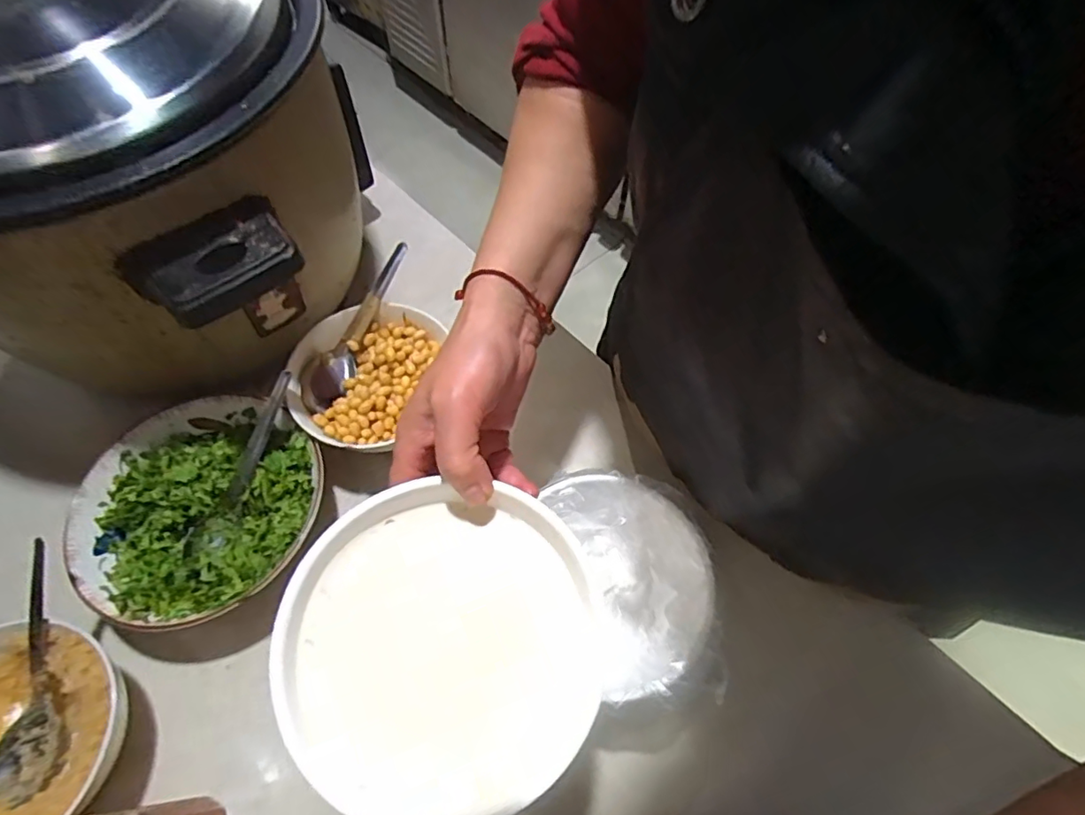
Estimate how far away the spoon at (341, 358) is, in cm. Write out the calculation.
Edges: (405, 243), (307, 409)
True size across the line of sight ≈ 16.9 cm
Size in pixels = √((405 - 307)² + (409 - 243)²) = 193 px
Focal length ≈ 570 px
Distance from the camera = focal length · true size / size in pixels = 570 · 16.9 / 193 = 49.9 cm
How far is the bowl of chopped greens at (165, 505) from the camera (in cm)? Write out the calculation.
Edges: (69, 513), (318, 513)
True size across the line of sight ≈ 19.5 cm
Size in pixels = 318 - 69 = 249 px
Distance from the camera = focal length · true size / size in pixels = 570 · 19.5 / 249 = 44.6 cm
